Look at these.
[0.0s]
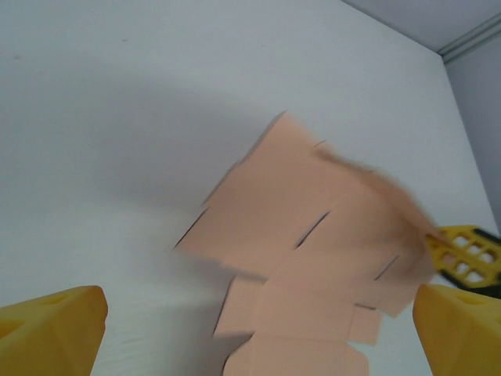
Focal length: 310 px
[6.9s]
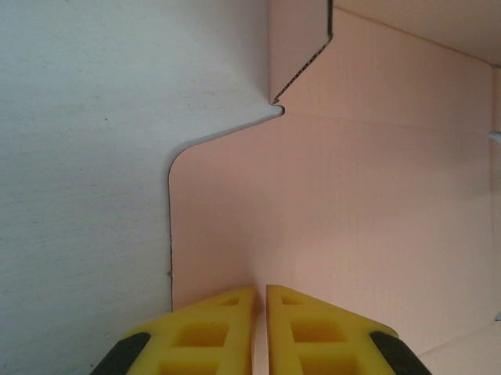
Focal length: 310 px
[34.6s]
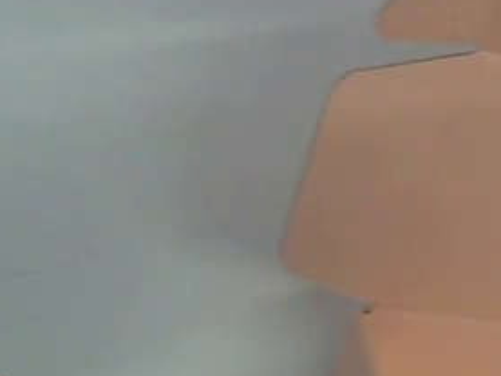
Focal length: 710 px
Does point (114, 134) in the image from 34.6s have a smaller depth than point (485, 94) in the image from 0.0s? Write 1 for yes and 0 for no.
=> 1
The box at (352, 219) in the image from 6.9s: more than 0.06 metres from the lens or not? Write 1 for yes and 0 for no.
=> 1
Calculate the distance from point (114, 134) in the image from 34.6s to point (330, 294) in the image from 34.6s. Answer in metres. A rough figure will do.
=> 0.11 metres
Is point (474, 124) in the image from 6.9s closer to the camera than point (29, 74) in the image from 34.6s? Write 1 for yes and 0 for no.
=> 1
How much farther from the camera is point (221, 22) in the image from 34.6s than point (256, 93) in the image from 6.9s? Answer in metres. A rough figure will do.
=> 0.23 metres
